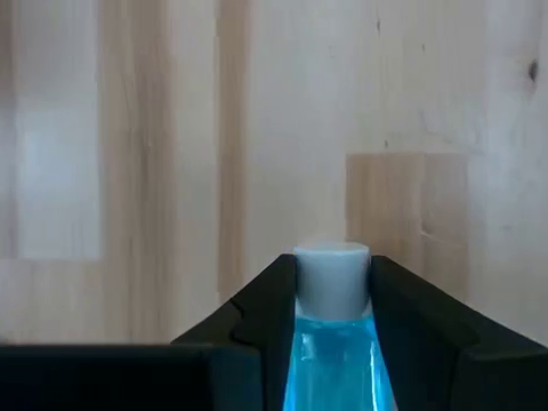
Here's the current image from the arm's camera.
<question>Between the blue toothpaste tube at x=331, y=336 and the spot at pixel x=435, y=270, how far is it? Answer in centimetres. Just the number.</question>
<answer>3.8</answer>
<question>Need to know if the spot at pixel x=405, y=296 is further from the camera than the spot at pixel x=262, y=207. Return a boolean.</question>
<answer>False</answer>
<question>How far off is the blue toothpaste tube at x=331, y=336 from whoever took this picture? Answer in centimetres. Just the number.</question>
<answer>10.7</answer>
